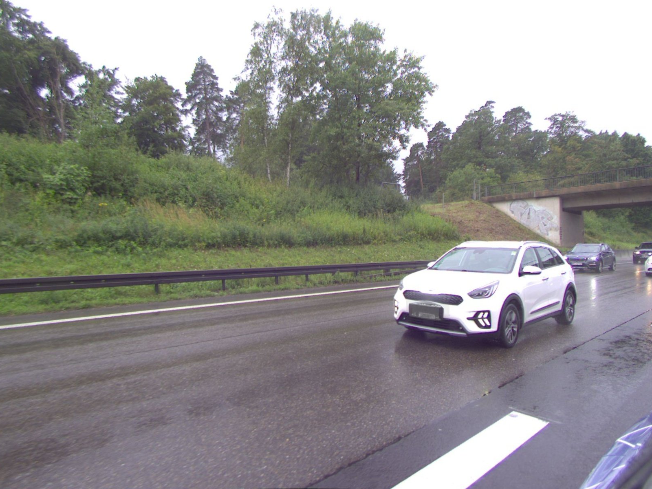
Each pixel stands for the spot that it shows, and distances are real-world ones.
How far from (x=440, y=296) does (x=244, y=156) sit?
20116 millimetres

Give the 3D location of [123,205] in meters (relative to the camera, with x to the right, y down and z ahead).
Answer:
(-7.64, -1.40, 14.83)

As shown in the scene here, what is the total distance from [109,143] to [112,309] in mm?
9145

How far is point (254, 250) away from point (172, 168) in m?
6.80

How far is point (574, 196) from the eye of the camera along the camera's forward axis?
36172mm

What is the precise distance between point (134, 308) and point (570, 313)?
9.07 m

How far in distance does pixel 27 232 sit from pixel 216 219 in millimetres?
6260

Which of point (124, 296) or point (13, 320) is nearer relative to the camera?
point (13, 320)

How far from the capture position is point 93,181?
15.8 metres

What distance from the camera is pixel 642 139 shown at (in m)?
72.9

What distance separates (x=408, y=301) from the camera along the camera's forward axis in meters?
6.71

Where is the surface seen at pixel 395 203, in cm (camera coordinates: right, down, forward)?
(448, -260, 2655)

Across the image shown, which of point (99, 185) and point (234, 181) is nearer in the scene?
point (99, 185)

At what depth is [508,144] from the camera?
2768 inches

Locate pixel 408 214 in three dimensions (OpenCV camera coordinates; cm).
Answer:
(518, -183, 2589)

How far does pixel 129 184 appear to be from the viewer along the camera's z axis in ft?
53.6

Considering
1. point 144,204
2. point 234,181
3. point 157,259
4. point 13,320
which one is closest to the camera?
point 13,320

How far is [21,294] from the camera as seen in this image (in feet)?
29.8

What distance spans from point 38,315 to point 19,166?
8499 mm

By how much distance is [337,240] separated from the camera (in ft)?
63.6

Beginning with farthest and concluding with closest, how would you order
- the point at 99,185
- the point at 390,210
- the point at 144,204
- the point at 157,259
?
1. the point at 390,210
2. the point at 99,185
3. the point at 144,204
4. the point at 157,259

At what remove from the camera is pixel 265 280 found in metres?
13.1

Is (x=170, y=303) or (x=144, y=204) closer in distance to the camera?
(x=170, y=303)
